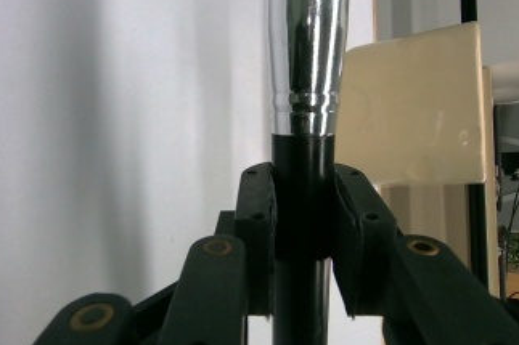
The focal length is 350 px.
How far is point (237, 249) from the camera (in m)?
0.063
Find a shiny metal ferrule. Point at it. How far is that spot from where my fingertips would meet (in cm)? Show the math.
Where the fingertips would meet: at (298, 191), depth ≈ 11.2 cm
Shiny metal ferrule: at (307, 0), depth ≈ 6.8 cm
Forward = object depth - fingertip depth = 6.8 - 11.2 = -4.4 cm
Right of the fingertips ≈ -0.2 cm
Down from the fingertips ≈ -4.0 cm
Straight-line distance = √(forward² + right² + down²) = √((-4.4)² + (-0.2)² + (-4.0)²) = 5.9 cm
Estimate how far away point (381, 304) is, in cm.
6.8
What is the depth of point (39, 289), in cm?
10.0
